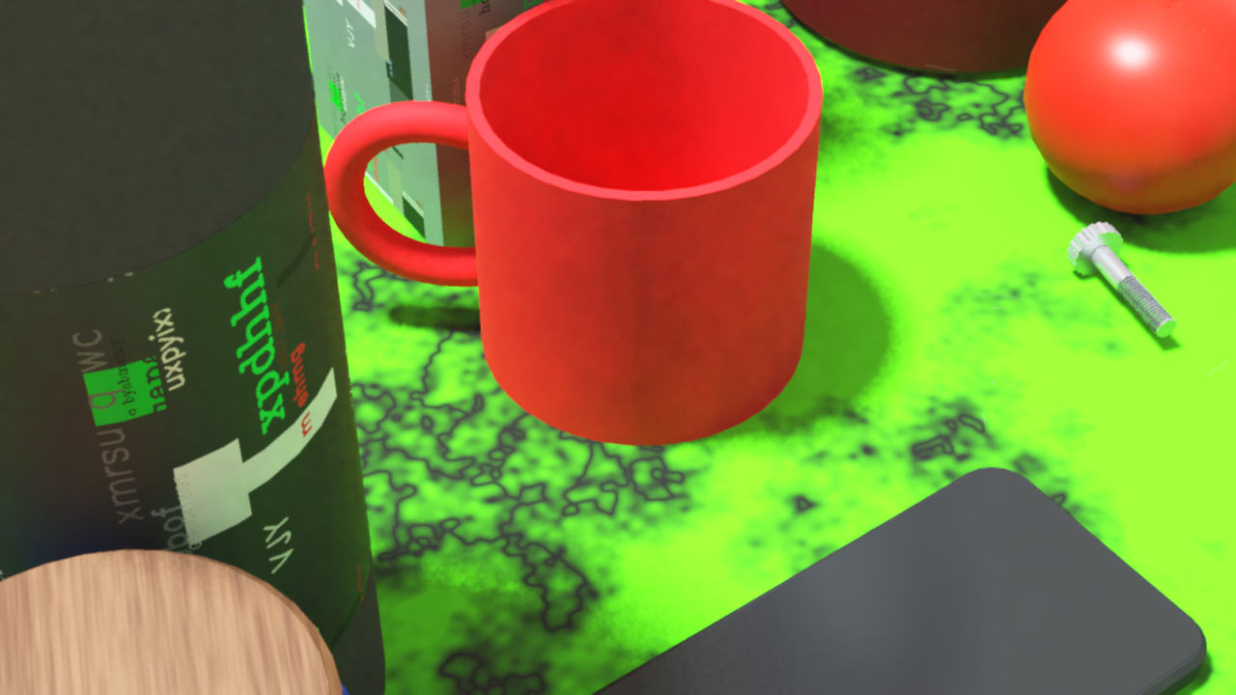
Of the mug seen at 614,266 and the bolt seen at 1105,260, the one in front from the camera's view is the mug.
The camera is separated from pixel 501,257 by 50 centimetres.
The estimated distance from the mug seen at 614,266 to the bolt seen at 1105,260 is 14 centimetres.
